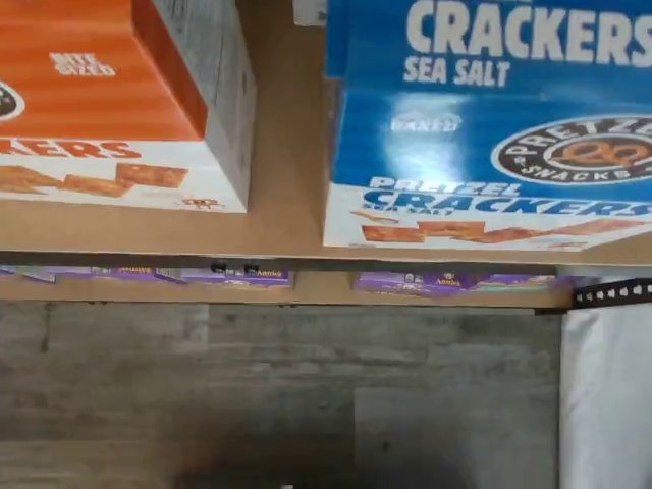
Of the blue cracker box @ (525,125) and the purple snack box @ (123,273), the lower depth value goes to the blue cracker box.
